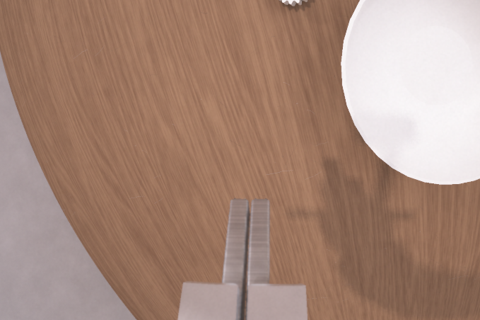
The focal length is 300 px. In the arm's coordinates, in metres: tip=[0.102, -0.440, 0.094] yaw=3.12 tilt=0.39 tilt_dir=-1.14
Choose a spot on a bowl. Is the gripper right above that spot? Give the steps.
Bowl: at (446, 83)
Spot straight below the gripper: (301, 98)
Offset right in the image ≈ 0.141 m
Offset up in the image ≈ 0.028 m
Image right, in the arm's axes = (cos(yaw), sin(yaw)) = (cos(3.12), sin(3.12)) = (-1.000, 0.022)
Image up, in the arm's axes = (-sin(yaw), cos(yaw)) = (-0.022, -1.000)
Move = offset right × image right + offset up × image up = 0.141 × (-1.000, 0.022) + 0.028 × (-0.022, -1.000) = (-0.142, -0.025) m
Target = tip + move = (0.102, -0.440) + (-0.142, -0.025) = (-0.040, -0.465) m
Length of the move = √((-0.142)² + (-0.025)²) = 0.144 m
Lined up (within 0.02 m)? 0.144 ≥ 0.02, so no
